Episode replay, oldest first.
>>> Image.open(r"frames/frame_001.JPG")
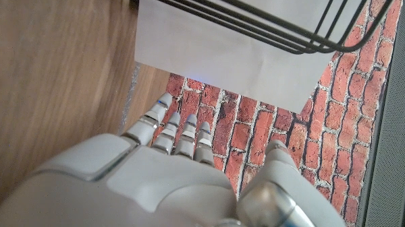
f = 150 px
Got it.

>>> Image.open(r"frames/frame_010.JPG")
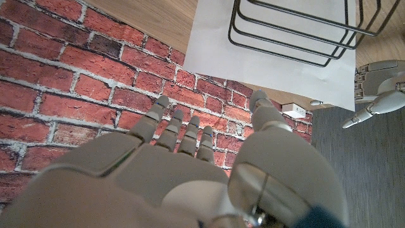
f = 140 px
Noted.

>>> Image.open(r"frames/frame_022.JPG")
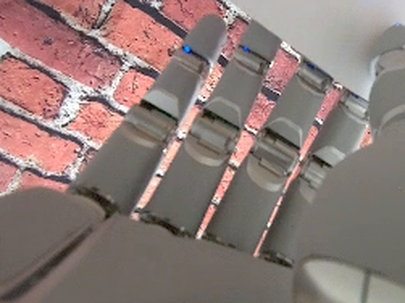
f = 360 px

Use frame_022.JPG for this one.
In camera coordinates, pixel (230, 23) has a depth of 539 millimetres.
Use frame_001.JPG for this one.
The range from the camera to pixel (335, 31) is 162 millimetres.
